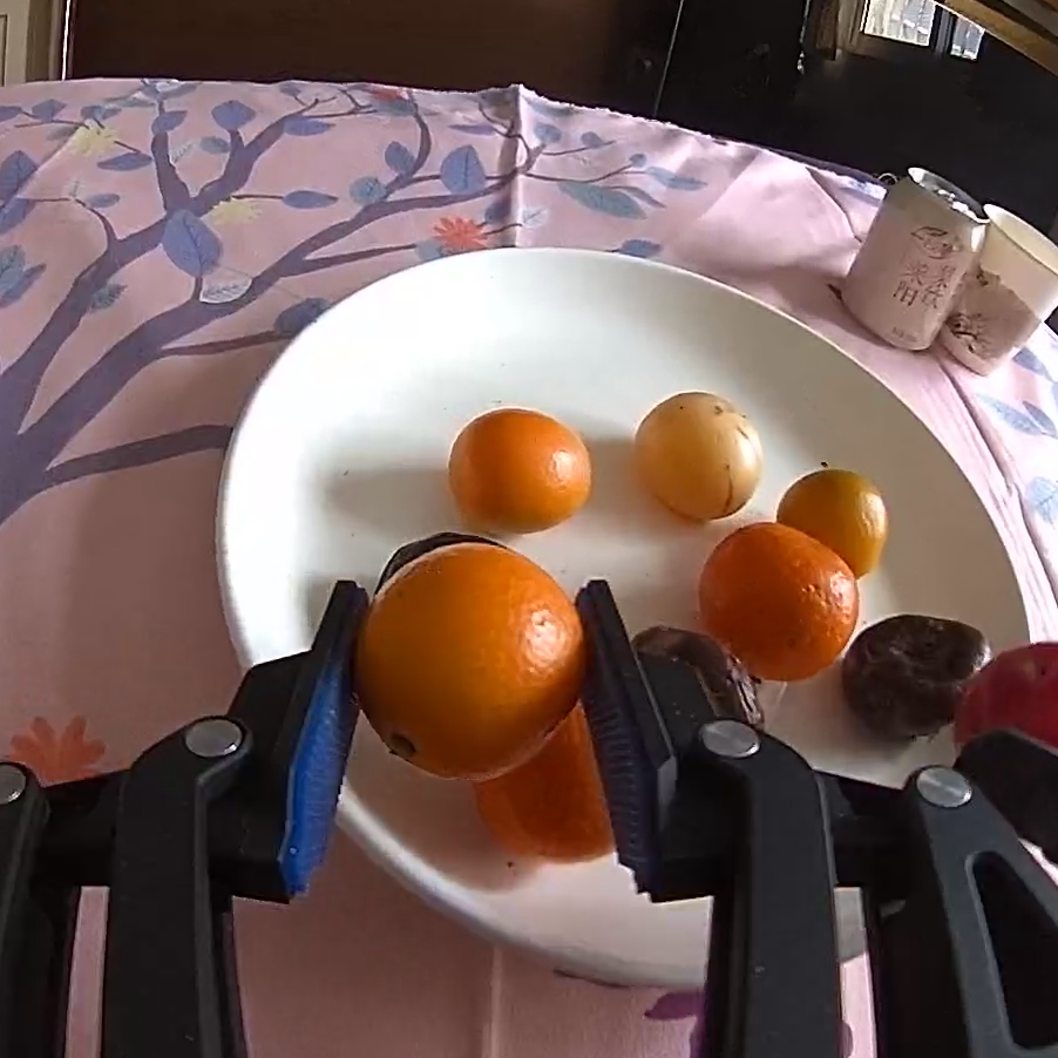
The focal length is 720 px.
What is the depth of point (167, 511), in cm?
19.8
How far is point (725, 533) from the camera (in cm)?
22.5
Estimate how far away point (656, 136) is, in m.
0.480
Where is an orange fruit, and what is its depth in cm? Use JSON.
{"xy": [468, 657], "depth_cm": 9.7}
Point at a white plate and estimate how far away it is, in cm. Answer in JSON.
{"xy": [345, 434], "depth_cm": 21.3}
